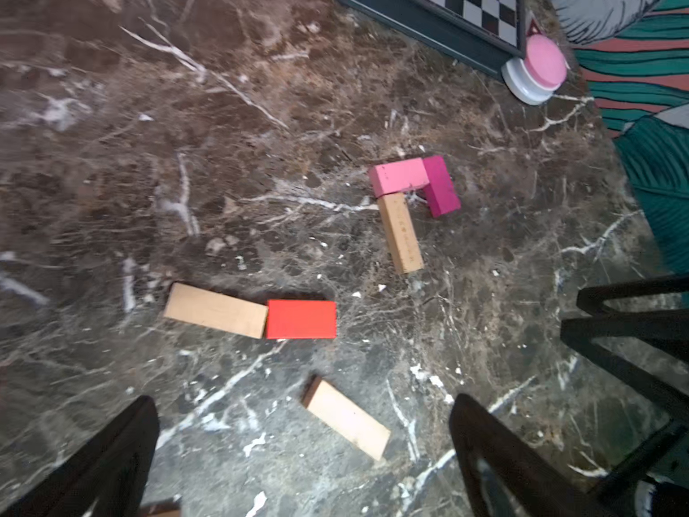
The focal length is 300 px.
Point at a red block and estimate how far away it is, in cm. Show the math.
Pixel: (297, 319)
Endpoints: (267, 319), (336, 319)
Size in pixels = 336 − 267 = 69 px
Physical size ≈ 6.0 cm
Depth = focal length × physical size / size in pixels = 300 × 6.0 / 69 = 26.1 cm
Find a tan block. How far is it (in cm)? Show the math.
Pixel: (196, 306)
Endpoints: (168, 299), (264, 324)
Size in pixels = √((264 − 168)² + (324 − 299)²) = 99 px
Physical size ≈ 7.6 cm
Depth = focal length × physical size / size in pixels = 300 × 7.6 / 99 = 23.0 cm
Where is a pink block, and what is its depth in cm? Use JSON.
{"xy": [402, 175], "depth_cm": 31.5}
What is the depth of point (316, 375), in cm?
26.3
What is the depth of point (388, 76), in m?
0.359
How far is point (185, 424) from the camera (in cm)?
22.6
